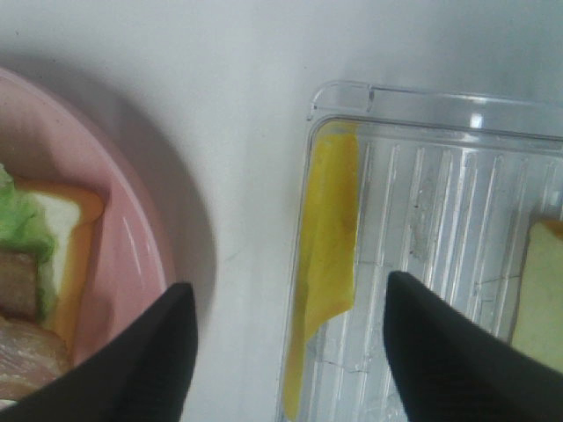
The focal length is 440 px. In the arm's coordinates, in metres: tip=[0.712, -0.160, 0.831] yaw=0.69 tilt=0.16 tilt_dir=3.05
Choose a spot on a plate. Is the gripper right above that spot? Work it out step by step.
Plate: pixel (49, 142)
Spot straight below the gripper: (298, 218)
Error right in the picture ≈ -0.114 m
Error up in the picture ≈ 0.032 m
Picture right, in the arm's axes = (cos(yaw), sin(yaw)) = (cos(0.69), sin(0.69)) = (0.771, 0.637)
Picture up, in the arm's axes = (-sin(yaw), cos(yaw)) = (-0.637, 0.771)
Move = error right * picture right + error up * picture up = -0.114 * (0.771, 0.637) + 0.032 * (-0.637, 0.771) = (-0.108, -0.048) m
New position = tip + move = (0.712, -0.160) + (-0.108, -0.048) = (0.604, -0.208) m
Length of the move = sqrt((-0.108)^2 + (-0.048)^2) = 0.118 m
Lined up (within 0.02 m)? 0.118 >= 0.02, so no
